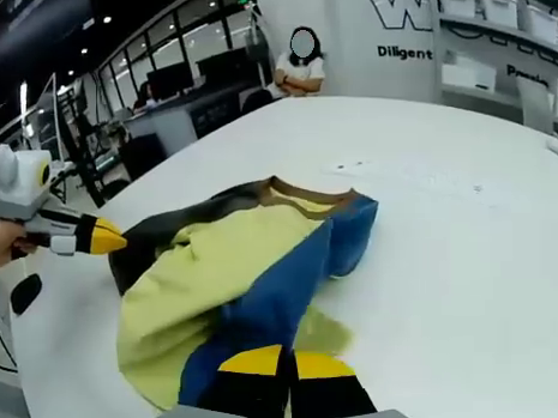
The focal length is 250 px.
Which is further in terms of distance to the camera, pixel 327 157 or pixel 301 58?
pixel 301 58

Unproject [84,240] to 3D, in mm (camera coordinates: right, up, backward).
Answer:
(-215, -29, -219)

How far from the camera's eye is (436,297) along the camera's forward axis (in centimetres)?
18.8

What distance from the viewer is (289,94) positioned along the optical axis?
5.904 ft

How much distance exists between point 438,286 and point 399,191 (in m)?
0.168

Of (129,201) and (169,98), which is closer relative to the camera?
(129,201)

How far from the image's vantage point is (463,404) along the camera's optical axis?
0.104 meters

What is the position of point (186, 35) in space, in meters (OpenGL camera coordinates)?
(-1.501, 2.899, -3.252)

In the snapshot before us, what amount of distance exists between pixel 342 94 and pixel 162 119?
1.782 metres

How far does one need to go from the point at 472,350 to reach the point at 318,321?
0.137 metres

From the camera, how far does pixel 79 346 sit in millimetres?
198

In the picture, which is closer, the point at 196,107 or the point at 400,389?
the point at 400,389

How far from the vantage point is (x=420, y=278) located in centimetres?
20.9

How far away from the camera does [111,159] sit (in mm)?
3190

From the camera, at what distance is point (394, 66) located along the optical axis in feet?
6.449

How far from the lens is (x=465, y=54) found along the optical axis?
1.481 meters

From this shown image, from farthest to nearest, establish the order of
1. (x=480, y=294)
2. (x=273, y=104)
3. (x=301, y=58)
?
1. (x=301, y=58)
2. (x=273, y=104)
3. (x=480, y=294)

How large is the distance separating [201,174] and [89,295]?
0.320m

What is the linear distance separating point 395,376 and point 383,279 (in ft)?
0.314

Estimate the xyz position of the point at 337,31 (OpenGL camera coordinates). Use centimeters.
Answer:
(56.2, 176.7, -200.6)

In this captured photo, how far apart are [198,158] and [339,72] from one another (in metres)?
2.276

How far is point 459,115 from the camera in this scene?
0.606m

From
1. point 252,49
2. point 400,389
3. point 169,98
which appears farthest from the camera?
point 169,98
